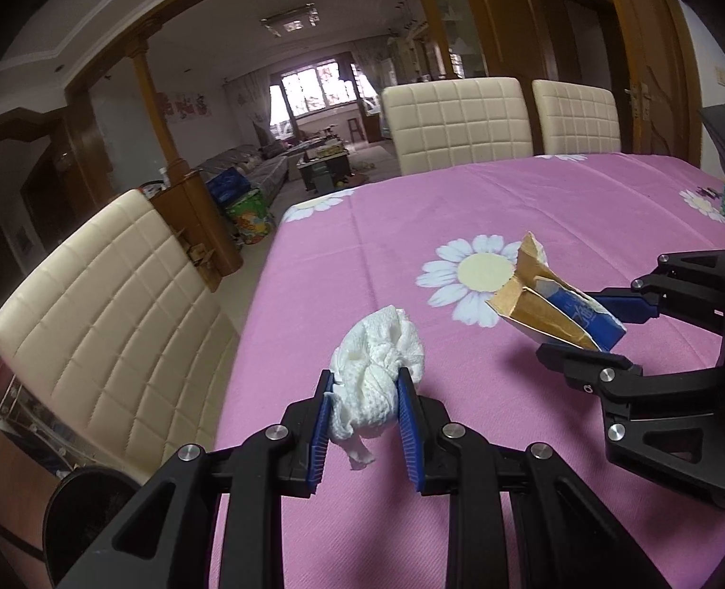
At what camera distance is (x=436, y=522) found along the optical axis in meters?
0.12

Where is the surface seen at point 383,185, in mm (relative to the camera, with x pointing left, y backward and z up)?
(-41, -538, 211)

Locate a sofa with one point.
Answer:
[255,166]

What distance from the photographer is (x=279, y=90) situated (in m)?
4.45

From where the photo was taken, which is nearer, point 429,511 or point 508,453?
point 508,453

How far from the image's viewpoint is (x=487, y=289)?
0.811ft

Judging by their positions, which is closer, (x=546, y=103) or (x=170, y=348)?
(x=170, y=348)

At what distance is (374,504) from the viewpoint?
134 millimetres

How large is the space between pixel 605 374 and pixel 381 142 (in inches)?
221.43

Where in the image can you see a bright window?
(316, 91)

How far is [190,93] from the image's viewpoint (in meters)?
3.04

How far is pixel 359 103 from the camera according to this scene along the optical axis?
4.73 m

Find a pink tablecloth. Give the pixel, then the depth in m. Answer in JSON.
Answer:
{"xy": [459, 208], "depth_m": 0.388}

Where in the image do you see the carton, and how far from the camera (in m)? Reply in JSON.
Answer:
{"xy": [549, 304], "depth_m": 0.127}

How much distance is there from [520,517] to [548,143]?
953 millimetres

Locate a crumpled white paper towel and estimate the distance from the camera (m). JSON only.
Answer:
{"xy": [381, 374], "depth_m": 0.116}

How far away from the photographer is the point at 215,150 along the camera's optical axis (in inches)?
148.01

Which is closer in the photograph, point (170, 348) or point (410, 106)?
point (170, 348)

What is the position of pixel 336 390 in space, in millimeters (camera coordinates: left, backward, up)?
(10, -110, -37)

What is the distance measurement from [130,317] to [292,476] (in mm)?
437

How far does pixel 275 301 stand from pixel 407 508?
0.25 meters

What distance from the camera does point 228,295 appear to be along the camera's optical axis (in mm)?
1955
